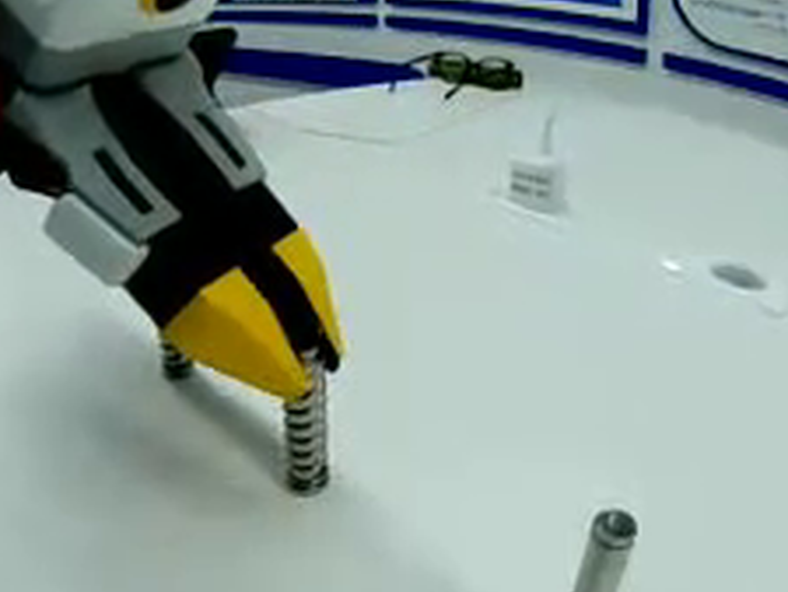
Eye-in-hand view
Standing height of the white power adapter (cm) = 3.9
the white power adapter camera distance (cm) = 51.5
